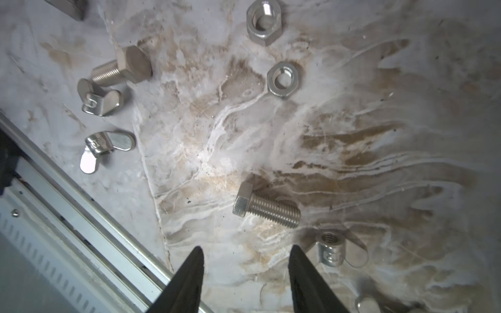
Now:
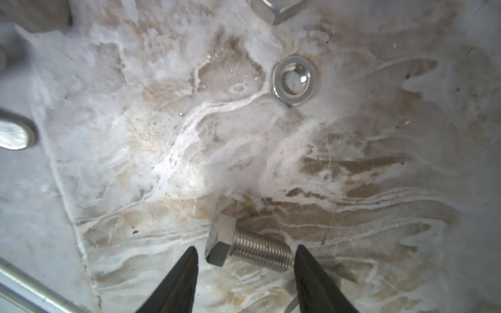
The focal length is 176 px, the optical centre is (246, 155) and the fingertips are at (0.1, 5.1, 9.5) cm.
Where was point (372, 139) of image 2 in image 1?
[360, 113]
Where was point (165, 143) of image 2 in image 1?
[204, 137]
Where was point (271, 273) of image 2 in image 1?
[289, 236]
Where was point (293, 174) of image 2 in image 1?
[296, 150]
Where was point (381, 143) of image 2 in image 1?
[369, 115]
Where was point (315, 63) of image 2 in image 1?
[300, 64]
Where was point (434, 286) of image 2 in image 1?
[466, 255]
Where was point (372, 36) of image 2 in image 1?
[343, 34]
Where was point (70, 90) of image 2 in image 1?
[151, 112]
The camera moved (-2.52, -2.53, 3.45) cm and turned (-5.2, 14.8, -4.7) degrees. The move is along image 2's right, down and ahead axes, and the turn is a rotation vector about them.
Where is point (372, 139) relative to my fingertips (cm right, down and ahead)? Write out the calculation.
In image 1: (360, 113)
Lens distortion: small
Without the rotation = (360, 113) rotated by (5.2, -14.8, 4.7) degrees = (309, 109)
Parallax in x = 309 - 372 = -63 px
Pixels from centre = 309 - 246 = 63 px
Depth = (focal length · move right - pixels from centre · move ahead) / parallax = (176 · (-2.52) - 63 · 3.45) / (-63) = (-443.52 - 217.35) / (-63) = -660.87 / (-63) = 10.5 cm
Right of the camera = (x - centre x) · depth / focal length = (372 - 246) · 10.5 / 176 = 7.5 cm
Down from the camera = (y - centre y) · depth / focal length = (139 - 155) · 10.5 / 176 = -1.0 cm
From the fingertips = (right, down, depth) - fingertips = (7.5, -1.0, 10.5) - (0.1, 5.1, 9.5) = (7.4, -6.1, 1.0) cm
Between the fingers? no
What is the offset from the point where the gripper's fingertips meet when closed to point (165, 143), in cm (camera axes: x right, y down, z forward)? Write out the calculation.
In image 1: (204, 137)
Lens distortion: small
Without the rotation = (204, 137) rotated by (5.2, -14.8, 4.7) degrees = (153, 112)
Parallax in y = 112 - 143 = -31 px
Pixels from centre = 112 - 155 = -43 px
Depth = (focal length · move down - pixels from centre · move ahead) / parallax = (176 · (-2.53) - (-43) · 3.45) / (-31) = (-445.28 - (-148.35)) / (-31) = -296.93 / (-31) = 9.6 cm
Right of the camera = (x - centre x) · depth / focal length = (165 - 246) · 9.6 / 176 = -4.4 cm
Down from the camera = (y - centre y) · depth / focal length = (143 - 155) · 9.6 / 176 = -0.7 cm
From the fingertips = (right, down, depth) - fingertips = (-4.4, -0.7, 9.6) - (0.1, 5.1, 9.5) = (-4.5, -5.8, 0.1) cm
Between the fingers? no
